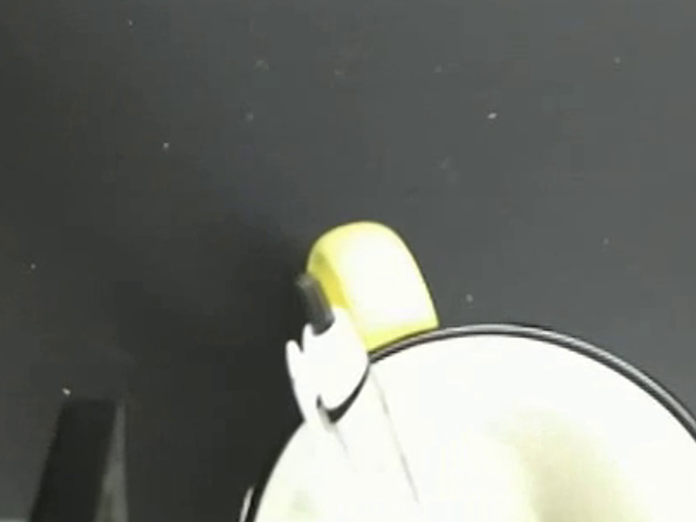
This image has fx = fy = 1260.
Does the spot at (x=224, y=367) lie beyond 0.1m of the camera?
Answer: yes
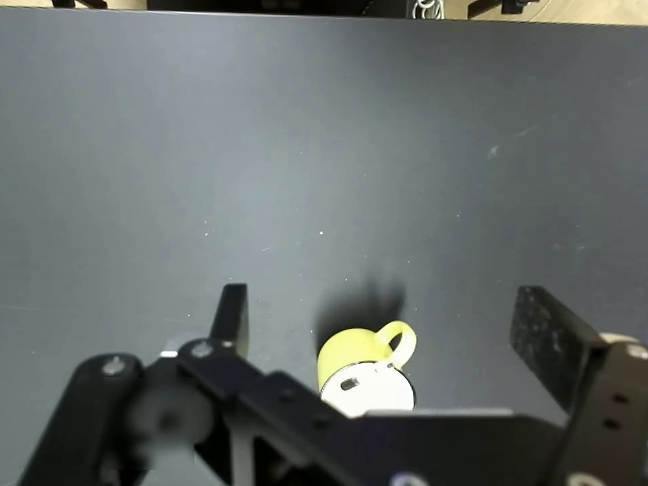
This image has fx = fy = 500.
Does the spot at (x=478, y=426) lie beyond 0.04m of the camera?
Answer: yes
